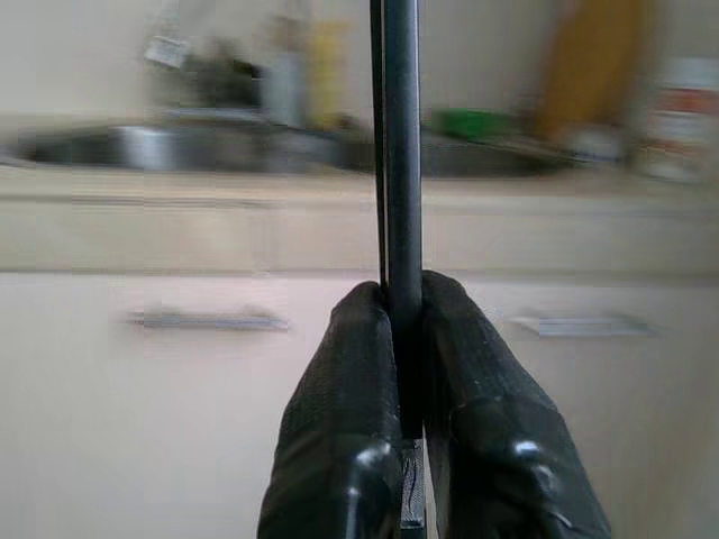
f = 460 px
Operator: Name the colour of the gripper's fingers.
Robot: The gripper's fingers are black.
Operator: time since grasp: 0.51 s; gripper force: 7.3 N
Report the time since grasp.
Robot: The time since grasp is 0.51 s.
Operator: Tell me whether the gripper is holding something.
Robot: Yes, the gripper is holding a long, dark, upright rod-like object between its fingers.
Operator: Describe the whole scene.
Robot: A gripper with two black fingers holds a dark, upright object in front of a kitchen counter. Behind it, blurred by motion, are a metal sink, assorted items on the counter and pale cabinets with horizontal handles.
Operator: How far does the point at (396, 146) lie from the point of view of this shot in inches? Leave out the unit.
Robot: 3
